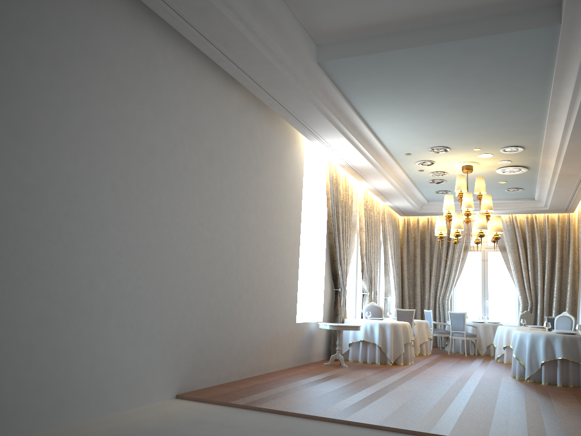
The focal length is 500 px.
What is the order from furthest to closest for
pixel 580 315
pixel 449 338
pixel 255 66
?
pixel 449 338, pixel 580 315, pixel 255 66

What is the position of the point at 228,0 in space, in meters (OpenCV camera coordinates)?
(-0.63, -2.22, 5.14)

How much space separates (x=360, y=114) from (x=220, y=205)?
3.17 m

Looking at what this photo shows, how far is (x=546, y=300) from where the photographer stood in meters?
14.3

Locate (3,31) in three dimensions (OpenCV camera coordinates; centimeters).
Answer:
(-225, -146, 394)

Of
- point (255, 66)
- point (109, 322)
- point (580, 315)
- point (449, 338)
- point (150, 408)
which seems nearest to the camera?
point (109, 322)

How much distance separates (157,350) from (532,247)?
1263 centimetres

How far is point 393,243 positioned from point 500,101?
7921 millimetres

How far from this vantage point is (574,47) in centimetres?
592

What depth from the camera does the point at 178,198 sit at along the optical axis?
5952mm

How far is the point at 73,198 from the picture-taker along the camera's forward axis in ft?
14.9

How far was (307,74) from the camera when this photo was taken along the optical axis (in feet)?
22.8

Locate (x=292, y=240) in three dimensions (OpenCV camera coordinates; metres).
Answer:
(0.04, 0.40, 8.97)

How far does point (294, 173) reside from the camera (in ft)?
29.8

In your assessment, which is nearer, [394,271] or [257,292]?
[257,292]

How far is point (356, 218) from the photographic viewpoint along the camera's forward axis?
12070 mm

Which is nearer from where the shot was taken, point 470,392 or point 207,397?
point 207,397

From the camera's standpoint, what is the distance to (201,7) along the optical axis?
16.9ft

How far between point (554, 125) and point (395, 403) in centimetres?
547

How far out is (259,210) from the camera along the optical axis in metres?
7.82

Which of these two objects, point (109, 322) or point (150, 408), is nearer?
point (109, 322)

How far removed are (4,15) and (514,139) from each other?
8.40 meters

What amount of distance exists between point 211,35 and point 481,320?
11464 mm
